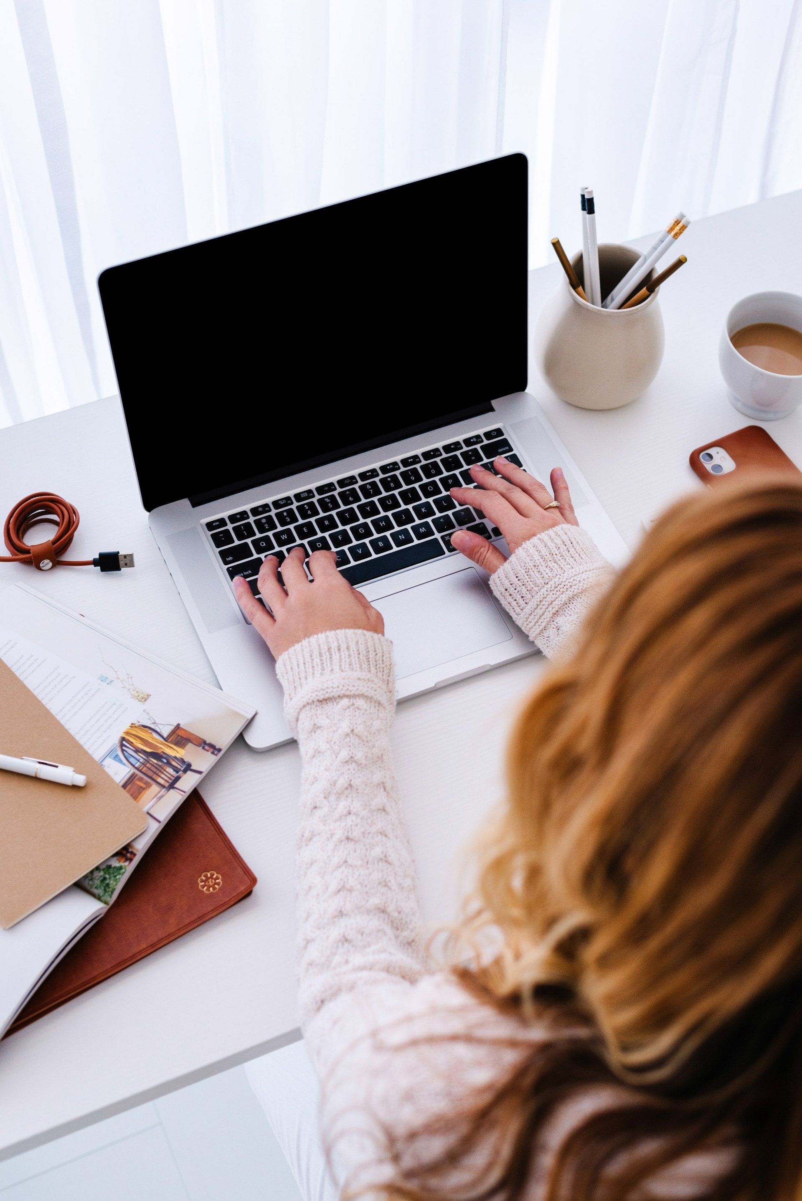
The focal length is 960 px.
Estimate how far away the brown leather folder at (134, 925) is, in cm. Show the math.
Opposite edges: (200, 792), (12, 1031)
Real span across the line of sight ~ 21.7 cm
Span in the image = sqrt((200 - 12)**2 + (1031 - 792)**2) = 304 px
Distance from the camera = focal length * real span / span in the image = 960 * 21.7 / 304 = 68.5 cm
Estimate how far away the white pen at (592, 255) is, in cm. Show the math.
Opposite edges: (585, 188), (593, 305)
Real span across the line of sight ~ 10.5 cm
Span in the image = sqrt((593 - 585)**2 + (305 - 188)**2) = 117 px
Distance from the camera = focal length * real span / span in the image = 960 * 10.5 / 117 = 86.2 cm
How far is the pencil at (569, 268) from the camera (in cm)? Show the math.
Opposite edges: (554, 237), (583, 299)
Real span across the line of sight ~ 6.3 cm
Span in the image = sqrt((583 - 554)**2 + (299 - 237)**2) = 68 px
Distance from the camera = focal length * real span / span in the image = 960 * 6.3 / 68 = 88.9 cm
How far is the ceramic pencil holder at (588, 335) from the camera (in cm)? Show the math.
Opposite edges: (599, 245), (598, 410)
Real span across the line of sight ~ 15.3 cm
Span in the image = sqrt((599 - 598)**2 + (410 - 245)**2) = 165 px
Distance from the camera = focal length * real span / span in the image = 960 * 15.3 / 165 = 89.0 cm
